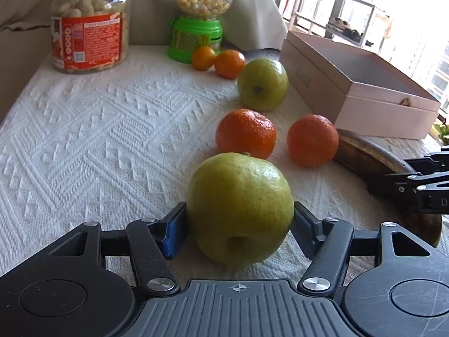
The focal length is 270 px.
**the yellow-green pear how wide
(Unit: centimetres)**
4.9

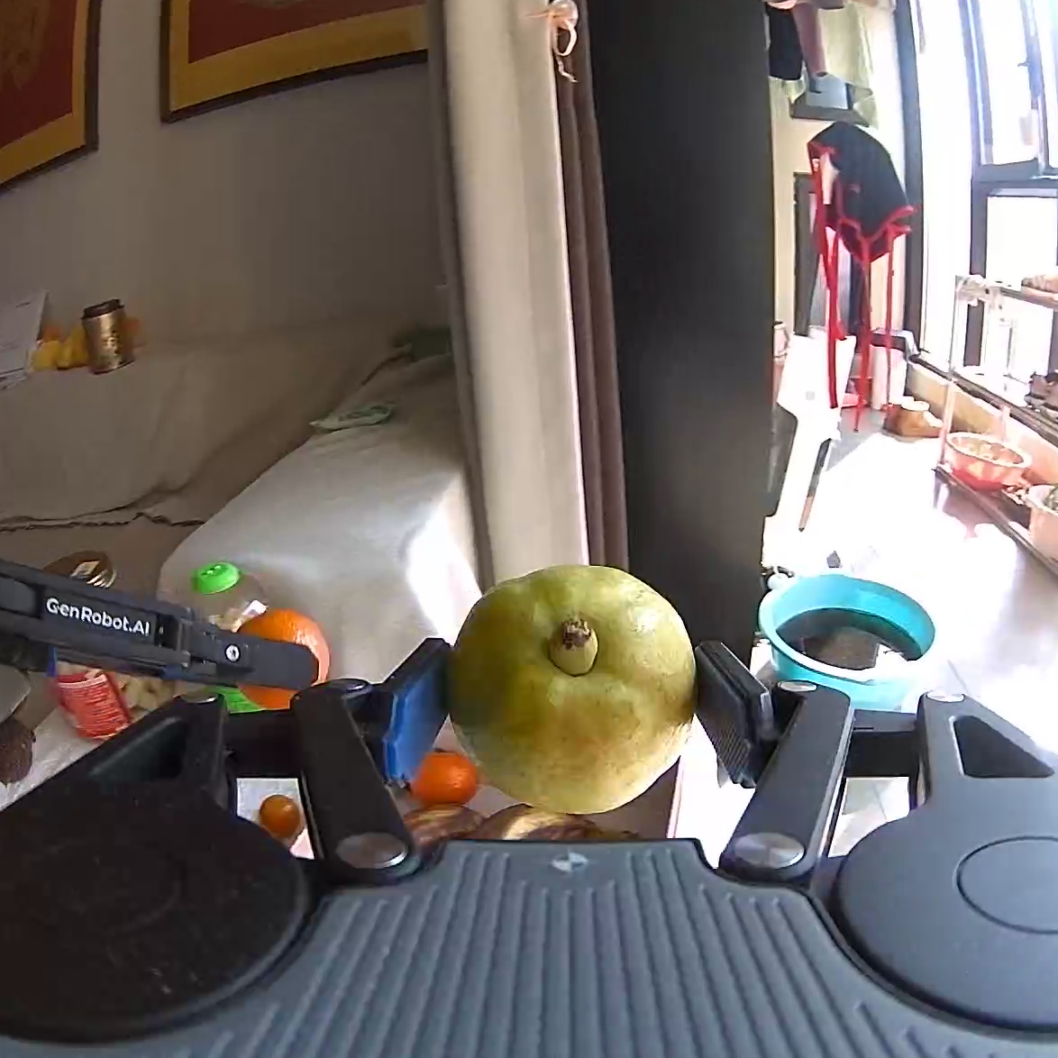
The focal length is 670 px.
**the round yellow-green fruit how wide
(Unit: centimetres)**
4.5

